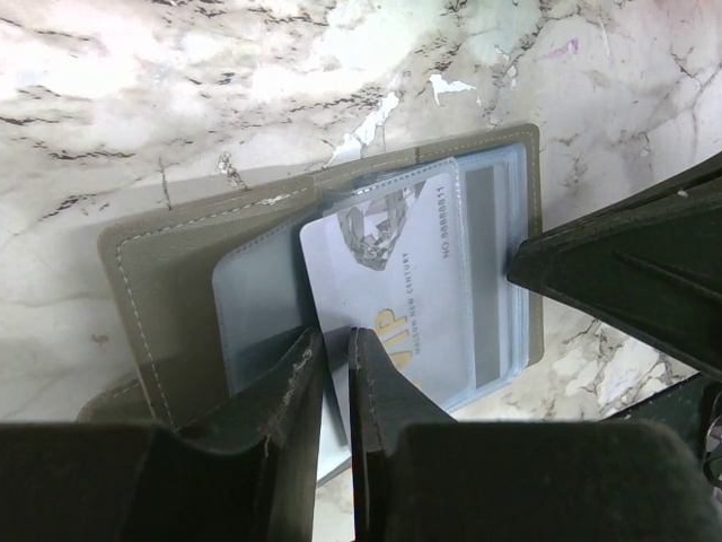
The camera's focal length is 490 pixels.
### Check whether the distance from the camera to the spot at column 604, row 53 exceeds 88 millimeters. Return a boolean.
True

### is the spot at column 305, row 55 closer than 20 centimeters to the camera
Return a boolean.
True

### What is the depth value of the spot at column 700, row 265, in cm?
14.5

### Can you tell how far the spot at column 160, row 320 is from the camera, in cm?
13.3

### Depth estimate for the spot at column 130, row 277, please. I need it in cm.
12.7

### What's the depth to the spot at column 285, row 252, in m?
0.145

